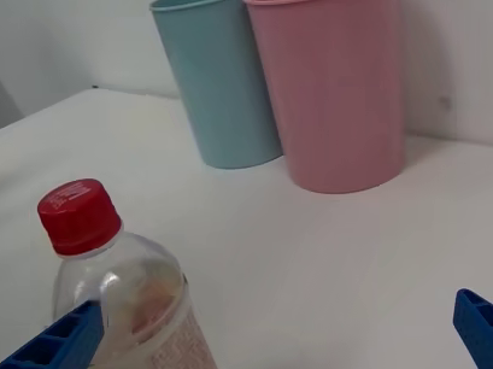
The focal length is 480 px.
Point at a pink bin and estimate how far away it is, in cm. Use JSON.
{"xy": [335, 81], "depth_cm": 48.2}
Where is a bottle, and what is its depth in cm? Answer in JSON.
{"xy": [147, 364], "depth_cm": 22.8}
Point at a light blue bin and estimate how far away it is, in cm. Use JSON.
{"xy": [222, 76], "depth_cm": 58.4}
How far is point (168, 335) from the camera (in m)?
0.23
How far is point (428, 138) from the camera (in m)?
0.62
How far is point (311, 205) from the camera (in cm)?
54.2
